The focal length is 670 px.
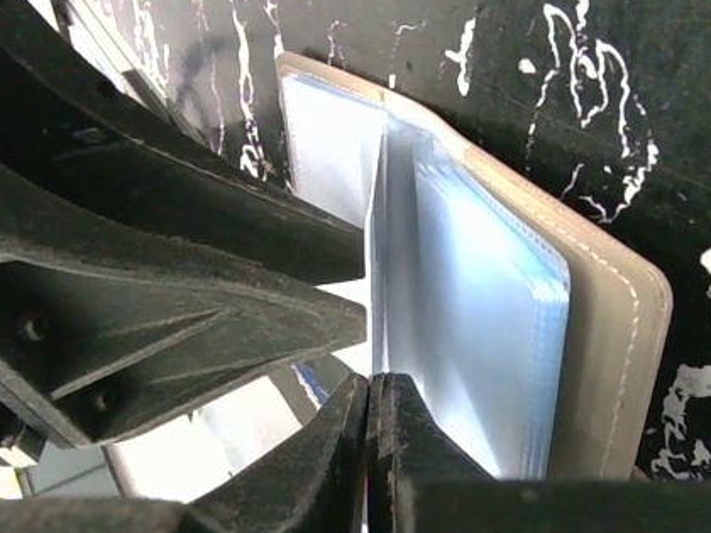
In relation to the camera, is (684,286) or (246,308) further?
(246,308)

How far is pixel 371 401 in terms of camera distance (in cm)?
13.3

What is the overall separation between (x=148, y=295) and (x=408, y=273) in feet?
0.200

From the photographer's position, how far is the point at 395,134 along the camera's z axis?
0.514 ft

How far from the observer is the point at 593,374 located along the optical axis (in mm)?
113

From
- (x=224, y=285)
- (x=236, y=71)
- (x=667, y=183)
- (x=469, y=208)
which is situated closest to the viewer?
(x=667, y=183)

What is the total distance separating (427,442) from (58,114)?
122 millimetres

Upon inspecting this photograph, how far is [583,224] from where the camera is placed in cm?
11.0

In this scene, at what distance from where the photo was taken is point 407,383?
132mm

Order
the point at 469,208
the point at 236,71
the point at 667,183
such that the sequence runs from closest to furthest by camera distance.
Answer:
the point at 667,183
the point at 469,208
the point at 236,71

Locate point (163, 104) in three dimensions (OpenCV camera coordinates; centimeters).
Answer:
(-11.1, -9.4, 40.4)

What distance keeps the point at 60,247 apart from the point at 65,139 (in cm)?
4.3

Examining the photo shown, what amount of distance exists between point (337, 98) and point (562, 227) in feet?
0.281

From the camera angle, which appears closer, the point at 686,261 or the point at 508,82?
the point at 686,261

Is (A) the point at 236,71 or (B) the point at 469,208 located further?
(A) the point at 236,71

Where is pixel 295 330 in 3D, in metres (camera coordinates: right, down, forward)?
(-0.015, 0.016, 0.169)

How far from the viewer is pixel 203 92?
0.320 metres

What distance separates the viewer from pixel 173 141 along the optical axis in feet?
0.583

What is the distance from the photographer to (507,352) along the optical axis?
0.414 ft

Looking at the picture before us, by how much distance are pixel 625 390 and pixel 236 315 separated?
0.307 ft

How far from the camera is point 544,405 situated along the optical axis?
4.78 inches

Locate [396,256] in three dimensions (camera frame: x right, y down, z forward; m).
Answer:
(0.010, -0.002, 0.163)

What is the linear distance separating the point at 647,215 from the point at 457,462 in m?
0.055
